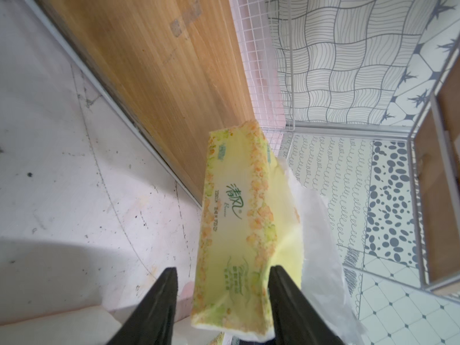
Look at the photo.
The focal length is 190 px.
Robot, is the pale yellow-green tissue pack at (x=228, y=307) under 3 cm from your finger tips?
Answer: yes
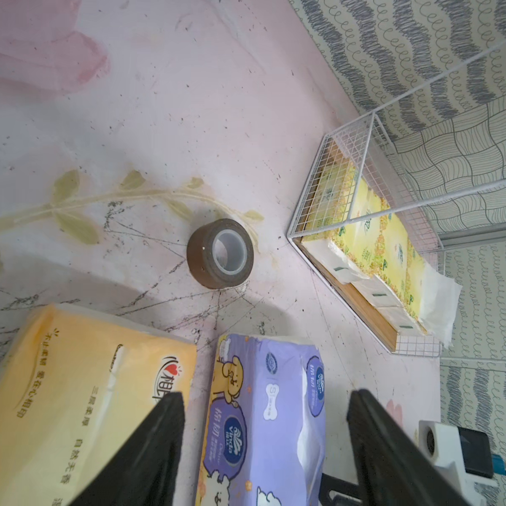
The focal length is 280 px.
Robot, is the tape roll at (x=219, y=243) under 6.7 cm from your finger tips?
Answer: no
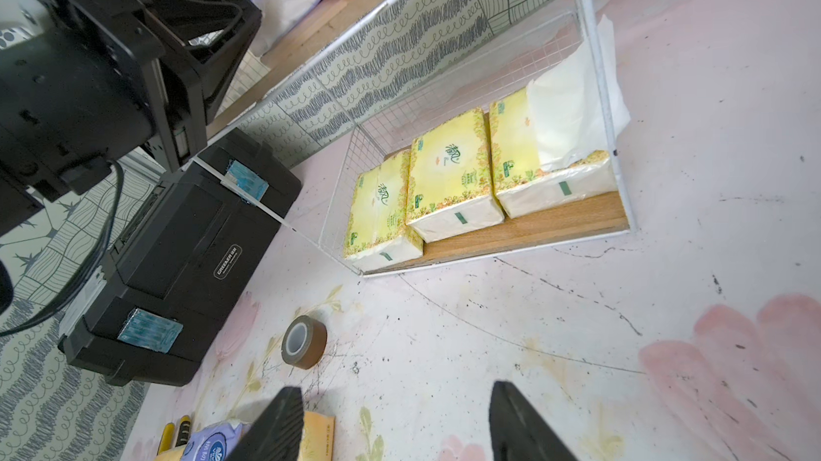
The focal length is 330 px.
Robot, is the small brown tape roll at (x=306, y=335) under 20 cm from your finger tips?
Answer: no
